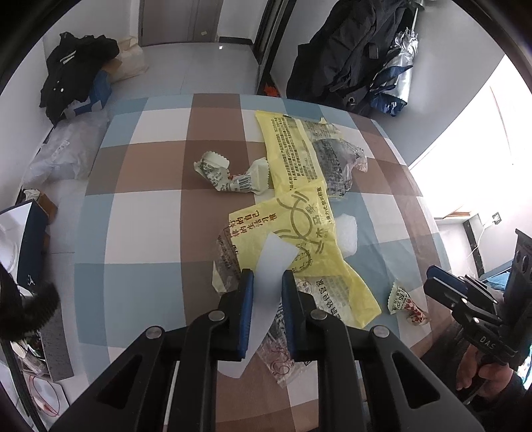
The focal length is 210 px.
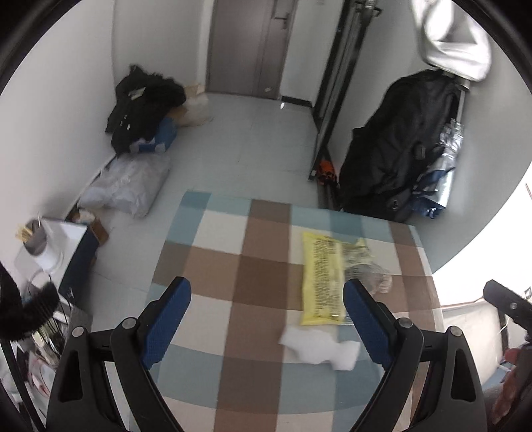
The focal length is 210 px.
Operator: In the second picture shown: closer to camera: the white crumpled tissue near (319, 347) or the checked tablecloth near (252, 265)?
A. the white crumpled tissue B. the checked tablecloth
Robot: A
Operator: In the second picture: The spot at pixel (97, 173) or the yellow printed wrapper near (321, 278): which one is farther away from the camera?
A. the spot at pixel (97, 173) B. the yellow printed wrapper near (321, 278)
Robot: A
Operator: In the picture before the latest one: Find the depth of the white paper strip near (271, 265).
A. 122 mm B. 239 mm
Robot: A
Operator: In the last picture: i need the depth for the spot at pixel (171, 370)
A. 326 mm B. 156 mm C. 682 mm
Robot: B
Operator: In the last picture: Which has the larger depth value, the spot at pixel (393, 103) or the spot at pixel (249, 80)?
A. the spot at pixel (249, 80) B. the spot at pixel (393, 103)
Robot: A
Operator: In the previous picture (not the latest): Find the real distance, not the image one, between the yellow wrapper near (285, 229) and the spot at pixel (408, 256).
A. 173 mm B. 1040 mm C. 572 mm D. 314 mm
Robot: A
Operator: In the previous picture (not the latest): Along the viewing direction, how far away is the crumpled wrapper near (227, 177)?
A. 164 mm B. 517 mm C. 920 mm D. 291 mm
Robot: A
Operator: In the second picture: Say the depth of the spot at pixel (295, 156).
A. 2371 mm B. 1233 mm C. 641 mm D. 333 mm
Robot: B
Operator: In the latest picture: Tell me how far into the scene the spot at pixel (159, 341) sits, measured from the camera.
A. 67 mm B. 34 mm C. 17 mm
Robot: A
